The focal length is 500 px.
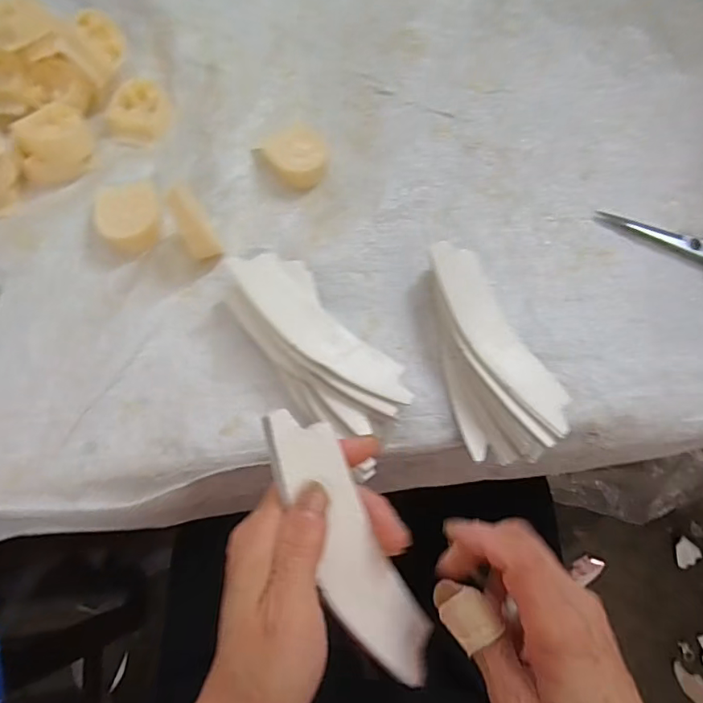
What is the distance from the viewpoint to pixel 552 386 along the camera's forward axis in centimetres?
32.7

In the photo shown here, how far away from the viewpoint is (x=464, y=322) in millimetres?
352

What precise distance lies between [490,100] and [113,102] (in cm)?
35.4

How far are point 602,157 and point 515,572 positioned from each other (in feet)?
1.306

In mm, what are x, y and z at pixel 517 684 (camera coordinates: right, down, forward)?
(71, 143, 214)

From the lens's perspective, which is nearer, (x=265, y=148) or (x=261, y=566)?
(x=261, y=566)

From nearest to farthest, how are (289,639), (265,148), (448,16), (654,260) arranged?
(289,639) < (654,260) < (265,148) < (448,16)

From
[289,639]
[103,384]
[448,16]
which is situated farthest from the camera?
[448,16]

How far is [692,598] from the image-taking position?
0.944 meters

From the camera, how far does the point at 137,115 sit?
461 mm

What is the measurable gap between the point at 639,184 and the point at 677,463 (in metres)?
0.684

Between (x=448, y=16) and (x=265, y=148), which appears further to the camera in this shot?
(x=448, y=16)

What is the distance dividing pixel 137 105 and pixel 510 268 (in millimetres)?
369

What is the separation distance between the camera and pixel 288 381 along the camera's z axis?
1.148 feet

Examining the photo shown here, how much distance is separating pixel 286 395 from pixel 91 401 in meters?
0.138

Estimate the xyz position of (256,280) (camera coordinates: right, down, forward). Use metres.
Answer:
(-0.067, -0.050, 0.350)

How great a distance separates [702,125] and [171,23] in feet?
1.734

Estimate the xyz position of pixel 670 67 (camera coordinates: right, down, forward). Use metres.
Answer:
(0.308, -0.274, 0.481)

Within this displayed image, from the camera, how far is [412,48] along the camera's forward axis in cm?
50.4

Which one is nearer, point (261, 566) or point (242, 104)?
point (261, 566)

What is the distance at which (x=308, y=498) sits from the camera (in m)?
0.216

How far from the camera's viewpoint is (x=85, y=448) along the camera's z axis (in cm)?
33.9

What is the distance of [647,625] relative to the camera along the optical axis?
93.0 centimetres
